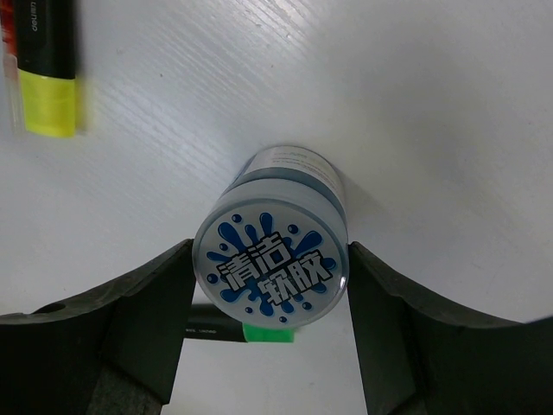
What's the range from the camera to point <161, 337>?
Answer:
Roughly 104mm
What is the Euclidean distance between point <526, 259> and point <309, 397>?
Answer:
Roughly 187mm
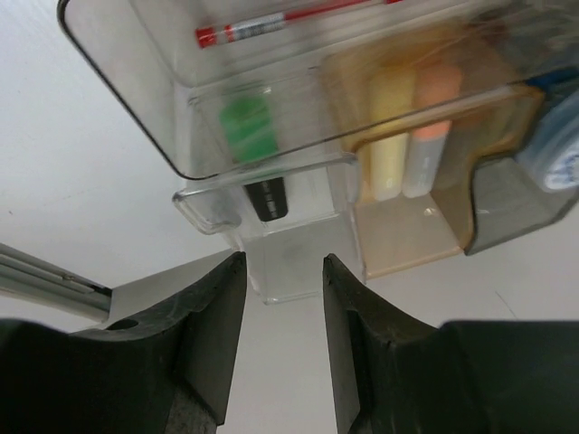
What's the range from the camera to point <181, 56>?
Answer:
Roughly 161mm
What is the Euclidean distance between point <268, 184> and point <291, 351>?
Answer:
Roughly 167mm
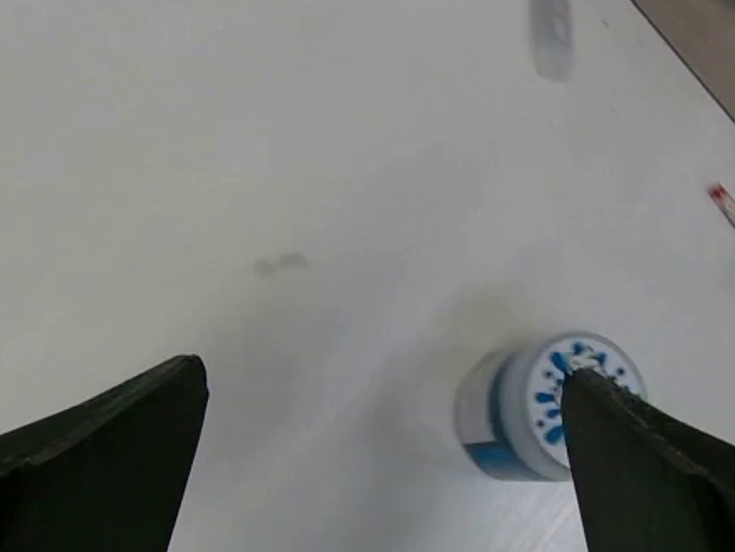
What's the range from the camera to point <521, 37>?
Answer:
Roughly 416mm
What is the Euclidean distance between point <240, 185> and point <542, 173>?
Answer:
Roughly 177mm
